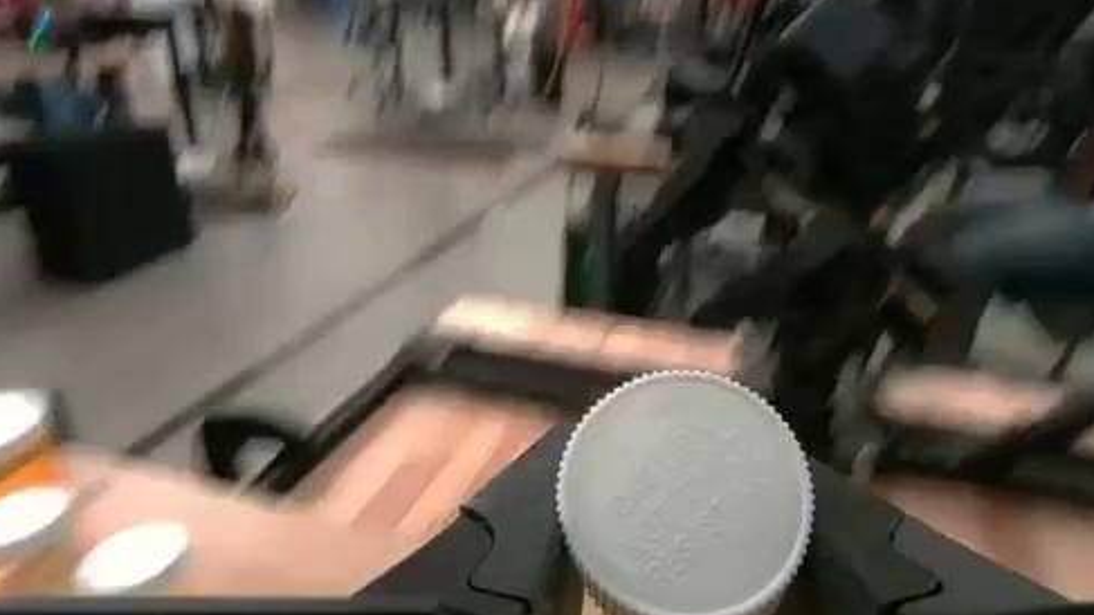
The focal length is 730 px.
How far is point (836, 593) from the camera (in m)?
0.068
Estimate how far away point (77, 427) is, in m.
2.041
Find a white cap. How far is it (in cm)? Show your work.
Pixel: (686, 494)
Endpoints: (558, 508), (812, 508)
Size in pixels = 812 - 558 = 254 px
True size ≈ 2.6 cm
Distance from the camera = focal length · true size / size in pixels = 730 · 2.6 / 254 = 7.5 cm
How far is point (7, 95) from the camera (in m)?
3.033
